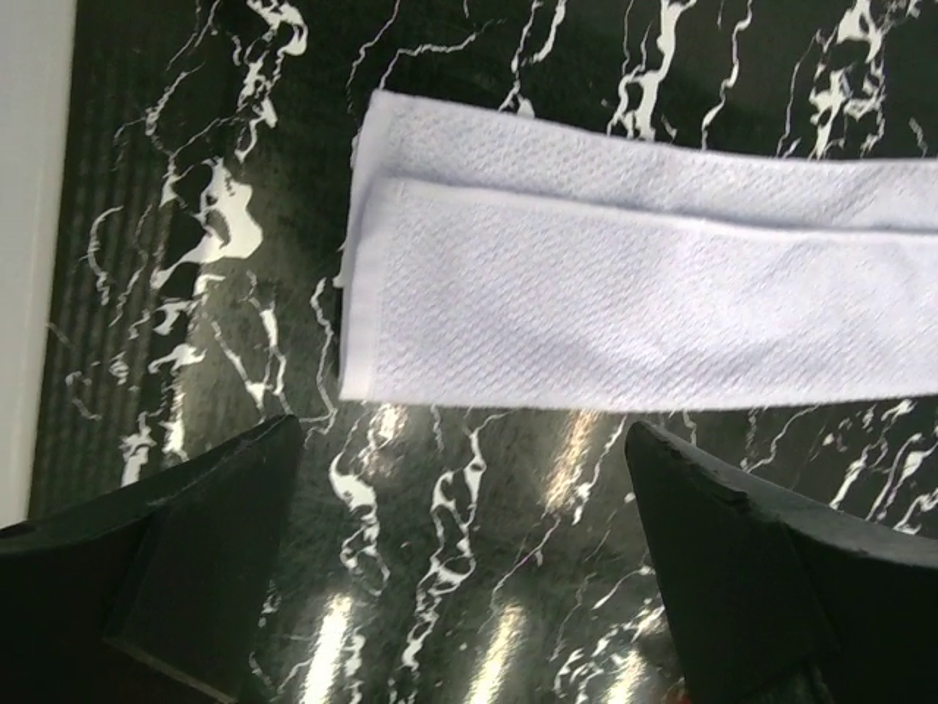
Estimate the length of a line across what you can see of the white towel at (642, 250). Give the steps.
Actual span ≈ 12.8 cm
Opposite edges: (635, 409), (648, 144)
Span in pixels = sqrt((648 - 635)^2 + (409 - 144)^2) = 265 px
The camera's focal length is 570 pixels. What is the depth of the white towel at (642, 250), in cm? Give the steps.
Depth = focal length * actual span / span in pixels = 570 * 12.8 / 265 = 27.5 cm
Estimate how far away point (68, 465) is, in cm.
24.9
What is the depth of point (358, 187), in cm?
23.8
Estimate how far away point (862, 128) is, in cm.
28.8
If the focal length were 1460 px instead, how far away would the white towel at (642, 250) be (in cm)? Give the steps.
Depth = focal length * actual span / span in pixels = 1460 * 12.8 / 265 = 70.5 cm
